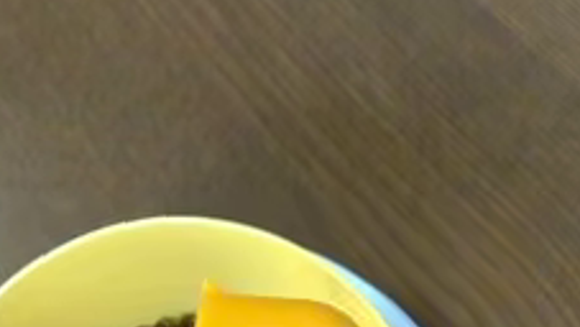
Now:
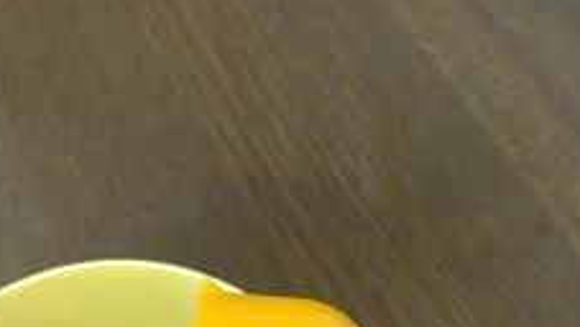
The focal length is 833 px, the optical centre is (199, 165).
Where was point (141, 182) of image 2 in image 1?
[154, 142]
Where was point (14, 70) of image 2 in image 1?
[7, 57]
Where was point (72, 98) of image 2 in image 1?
[70, 72]
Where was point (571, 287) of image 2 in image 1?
out of view
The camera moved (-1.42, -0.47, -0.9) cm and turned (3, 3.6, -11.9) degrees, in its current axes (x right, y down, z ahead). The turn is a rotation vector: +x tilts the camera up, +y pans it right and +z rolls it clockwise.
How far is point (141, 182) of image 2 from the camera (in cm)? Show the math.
Match in image 1: (154, 142)
Lens distortion: small
Corrected for the turn = (154, 142) rotated by (-3, -3.6, 11.9) degrees = (103, 171)
Disparity in x = 103 − 141 = -38 px
Pixels from centre = 103 − 199 = -96 px
Depth = (focal length × move right − pixels from centre × move ahead) / disparity = (833 × (-1.42) − (-96) × (-0.9)) / (-38) = (-1182.86 − 86.4) / (-38) = -1269.26 / (-38) = 33.4 cm
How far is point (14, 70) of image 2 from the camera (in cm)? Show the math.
Match in image 1: (7, 57)
Lens distortion: small
Corrected for the turn = (7, 57) rotated by (-3, -3.6, 11.9) degrees = (-25, 56)
Disparity in x = -25 − 14 = -39 px
Pixels from centre = -25 − 199 = -224 px
Depth = (focal length × move right − pixels from centre × move ahead) / disparity = (833 × (-1.42) − (-224) × (-0.9)) / (-39) = (-1182.86 − 201.6) / (-39) = -1384.46 / (-39) = 35.5 cm
